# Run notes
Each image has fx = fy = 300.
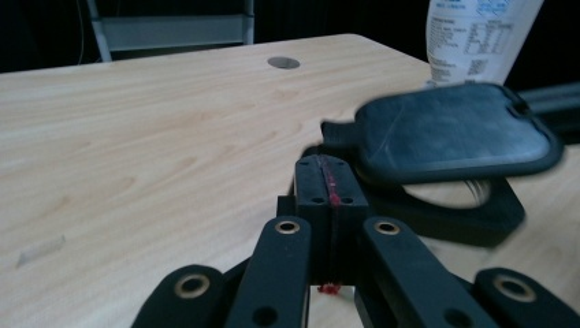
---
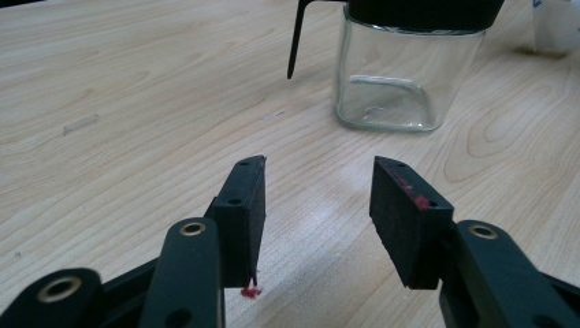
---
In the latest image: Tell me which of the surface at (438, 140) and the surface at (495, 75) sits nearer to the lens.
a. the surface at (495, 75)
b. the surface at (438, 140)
b
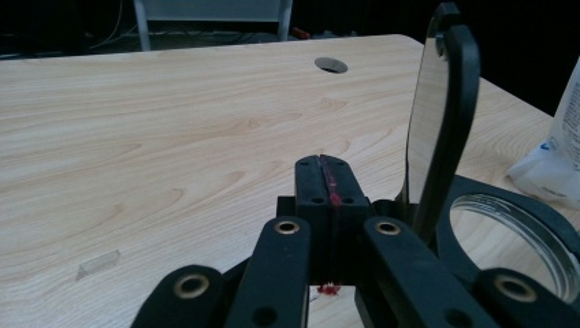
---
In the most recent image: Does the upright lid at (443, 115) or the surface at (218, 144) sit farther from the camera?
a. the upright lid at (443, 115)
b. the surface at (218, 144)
b
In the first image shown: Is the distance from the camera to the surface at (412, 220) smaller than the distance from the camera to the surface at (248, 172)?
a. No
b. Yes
b
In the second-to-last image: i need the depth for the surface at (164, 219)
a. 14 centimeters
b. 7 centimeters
a
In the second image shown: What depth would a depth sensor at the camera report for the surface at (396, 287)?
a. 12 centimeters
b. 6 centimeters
a
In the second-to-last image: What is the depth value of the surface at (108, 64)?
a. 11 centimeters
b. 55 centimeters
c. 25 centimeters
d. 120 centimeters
c
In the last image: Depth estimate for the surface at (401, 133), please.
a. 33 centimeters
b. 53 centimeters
a
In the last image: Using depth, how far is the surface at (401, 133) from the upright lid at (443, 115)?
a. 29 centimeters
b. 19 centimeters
a
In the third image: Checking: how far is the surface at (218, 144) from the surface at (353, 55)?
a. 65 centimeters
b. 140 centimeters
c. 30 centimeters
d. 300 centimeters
c
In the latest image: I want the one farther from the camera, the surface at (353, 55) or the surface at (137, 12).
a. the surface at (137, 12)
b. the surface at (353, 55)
a
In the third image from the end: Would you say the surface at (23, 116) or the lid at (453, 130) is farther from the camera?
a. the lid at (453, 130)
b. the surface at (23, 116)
b
